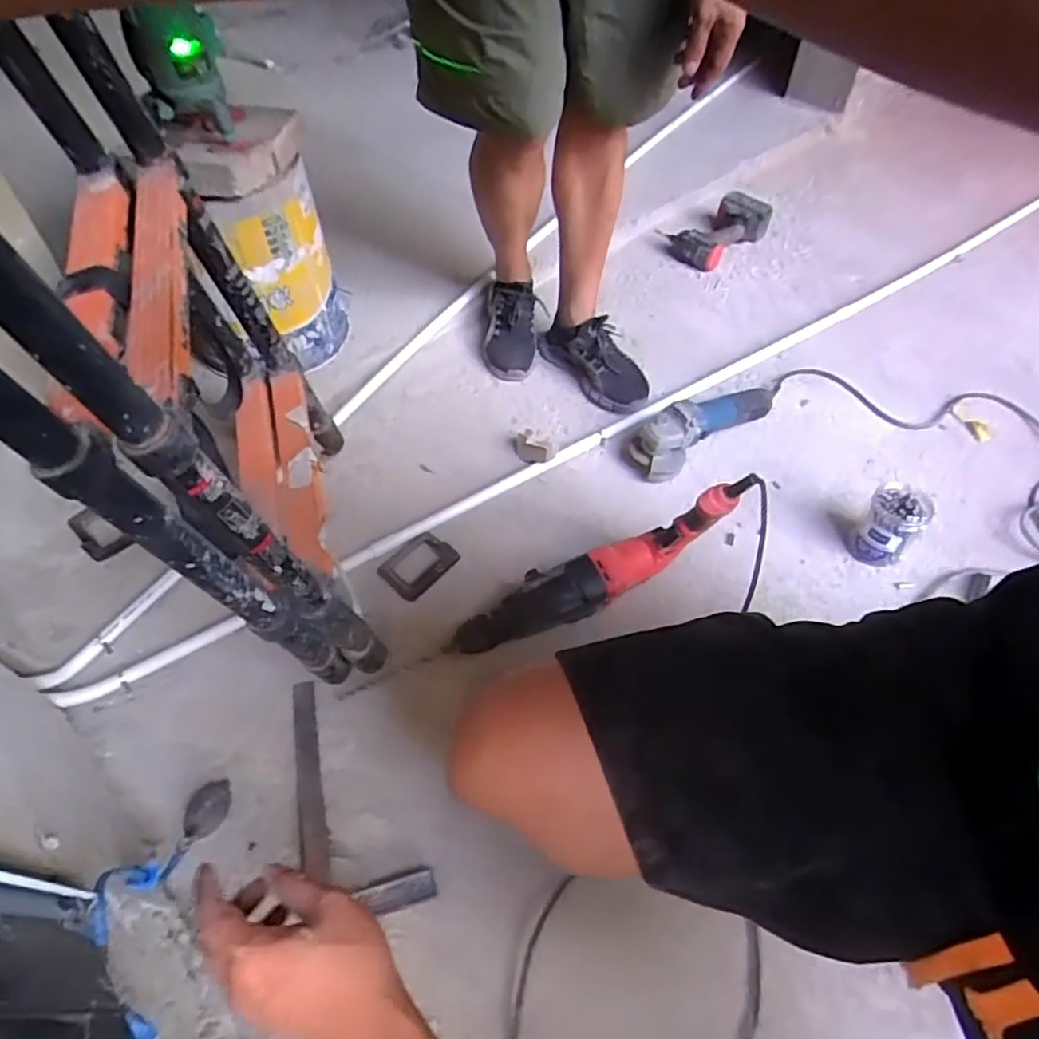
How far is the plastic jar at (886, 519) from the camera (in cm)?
96.7
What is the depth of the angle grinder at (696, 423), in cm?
112.2
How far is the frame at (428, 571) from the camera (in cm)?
98.6
